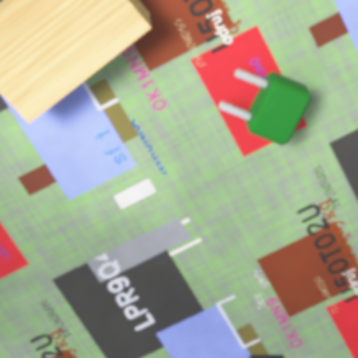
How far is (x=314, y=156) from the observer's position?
1.563 feet

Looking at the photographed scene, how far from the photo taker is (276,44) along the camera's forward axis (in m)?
0.45

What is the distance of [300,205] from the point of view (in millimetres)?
489

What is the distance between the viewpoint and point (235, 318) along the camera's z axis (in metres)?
0.52

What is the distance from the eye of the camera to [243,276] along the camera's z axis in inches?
19.90
